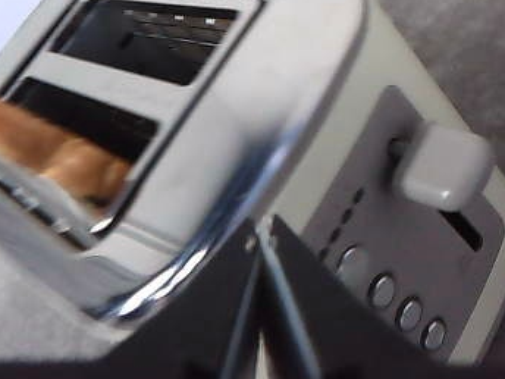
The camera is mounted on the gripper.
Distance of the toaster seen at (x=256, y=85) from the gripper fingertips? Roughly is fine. 4 inches
